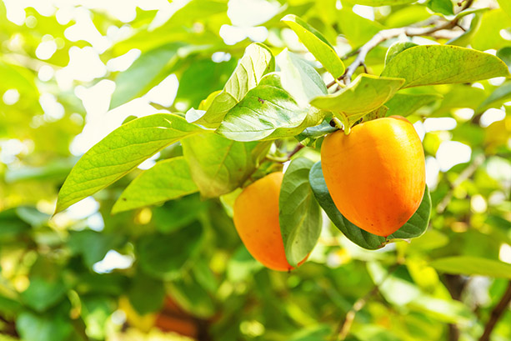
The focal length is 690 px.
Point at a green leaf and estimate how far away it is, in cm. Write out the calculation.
Position in the image: (122, 155)
Endpoints: (57, 202), (180, 117)
Apparent size = √((180 - 57)² + (202 - 117)²) = 150 px
Actual size ≈ 9.4 cm
Depth = focal length × actual size / apparent size = 690 × 9.4 / 150 = 43.2 cm
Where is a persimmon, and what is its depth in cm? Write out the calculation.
Position in the image: (375, 173)
Endpoints: (370, 121), (382, 235)
Apparent size = √((382 - 370)² + (235 - 121)²) = 115 px
Actual size ≈ 7.0 cm
Depth = focal length × actual size / apparent size = 690 × 7.0 / 115 = 42.0 cm
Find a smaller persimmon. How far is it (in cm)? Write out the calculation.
Position in the image: (262, 222)
Endpoints: (256, 181), (269, 268)
Apparent size = √((269 - 256)² + (268 - 181)²) = 88 px
Actual size ≈ 6.4 cm
Depth = focal length × actual size / apparent size = 690 × 6.4 / 88 = 50.2 cm
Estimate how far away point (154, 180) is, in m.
0.536
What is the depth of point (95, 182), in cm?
44.1
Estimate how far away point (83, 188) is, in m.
0.442
